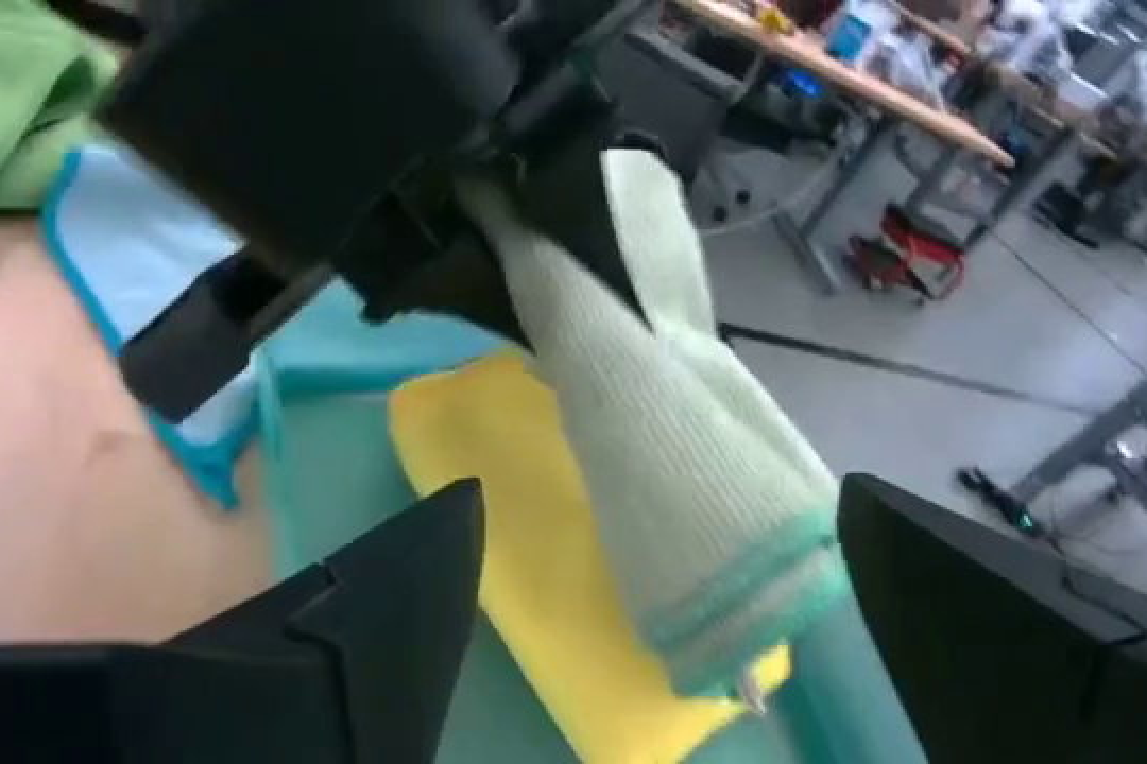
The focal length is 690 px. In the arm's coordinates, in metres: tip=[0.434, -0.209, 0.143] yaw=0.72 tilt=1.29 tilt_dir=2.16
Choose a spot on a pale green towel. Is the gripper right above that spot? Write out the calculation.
Pale green towel: at (676, 455)
Where the gripper would land: below the picture
Error right in the picture ≈ 0.012 m
Error up in the picture ≈ 0.026 m
Picture right, in the arm's axes = (cos(yaw), sin(yaw)) = (cos(0.72), sin(0.72)) = (0.752, 0.659)
Picture up, in the arm's axes = (-sin(yaw), cos(yaw)) = (-0.659, 0.752)
Move = error right · picture right + error up · picture up = 0.012 · (0.752, 0.659) + 0.026 · (-0.659, 0.752) = (-0.008, 0.027) m
Target = tip + move = (0.434, -0.209) + (-0.008, 0.027) = (0.426, -0.182) m
Distance to move = √((-0.008)² + 0.027²) = 0.028 m
Lined up (within 0.02 m)? 0.028 ≥ 0.02, so no
